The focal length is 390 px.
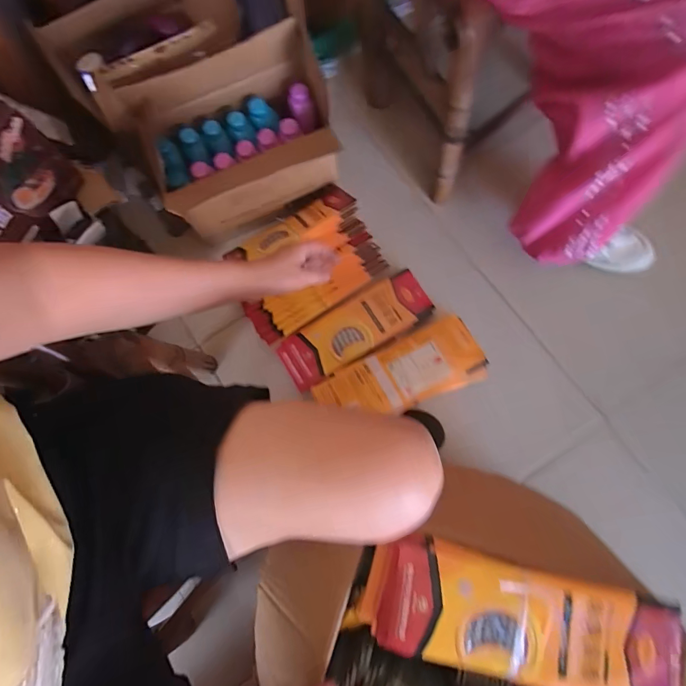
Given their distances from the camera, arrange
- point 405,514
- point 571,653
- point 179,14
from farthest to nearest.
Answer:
point 179,14, point 571,653, point 405,514

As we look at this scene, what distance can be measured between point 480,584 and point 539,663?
3.79 inches

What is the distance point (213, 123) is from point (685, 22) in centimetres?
68.1

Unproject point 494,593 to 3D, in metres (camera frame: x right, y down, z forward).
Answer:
(0.162, 0.268, 0.419)

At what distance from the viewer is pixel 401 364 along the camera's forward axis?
2.306 feet

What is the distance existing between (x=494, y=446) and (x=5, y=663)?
77.1cm

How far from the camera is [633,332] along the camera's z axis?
0.748 m

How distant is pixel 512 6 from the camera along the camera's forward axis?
0.503 meters

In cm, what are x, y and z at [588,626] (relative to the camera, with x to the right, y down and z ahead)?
(25.8, 29.8, 41.2)

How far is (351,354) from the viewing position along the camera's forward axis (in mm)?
778

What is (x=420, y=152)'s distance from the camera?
988 millimetres

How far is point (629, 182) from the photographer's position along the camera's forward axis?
1.798 ft

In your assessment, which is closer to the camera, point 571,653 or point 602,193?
point 571,653

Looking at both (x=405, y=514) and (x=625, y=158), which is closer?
(x=405, y=514)

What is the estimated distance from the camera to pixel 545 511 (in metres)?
0.539

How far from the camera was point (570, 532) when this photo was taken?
508mm

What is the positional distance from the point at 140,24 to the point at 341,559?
3.205ft

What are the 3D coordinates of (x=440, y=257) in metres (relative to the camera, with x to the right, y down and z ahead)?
(0.225, -0.198, 0.909)

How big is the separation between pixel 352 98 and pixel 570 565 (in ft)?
3.397

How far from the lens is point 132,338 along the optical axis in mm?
547

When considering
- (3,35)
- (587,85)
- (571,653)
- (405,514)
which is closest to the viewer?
(405,514)

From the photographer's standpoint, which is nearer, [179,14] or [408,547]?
[408,547]

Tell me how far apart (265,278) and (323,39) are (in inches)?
32.13
